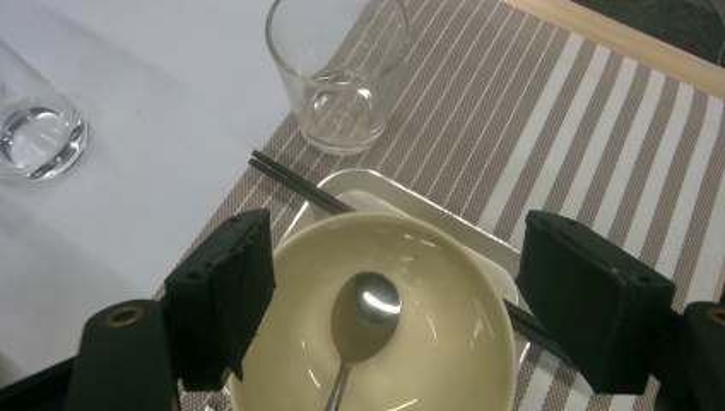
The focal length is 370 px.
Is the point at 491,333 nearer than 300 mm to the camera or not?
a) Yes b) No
a)
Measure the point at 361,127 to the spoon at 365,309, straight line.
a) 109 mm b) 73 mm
a)
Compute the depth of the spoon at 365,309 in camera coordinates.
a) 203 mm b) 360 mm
a)
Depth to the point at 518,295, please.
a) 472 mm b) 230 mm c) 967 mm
b)
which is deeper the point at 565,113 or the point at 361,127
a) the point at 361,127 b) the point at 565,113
b)
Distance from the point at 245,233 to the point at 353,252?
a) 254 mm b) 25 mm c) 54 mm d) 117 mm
d)
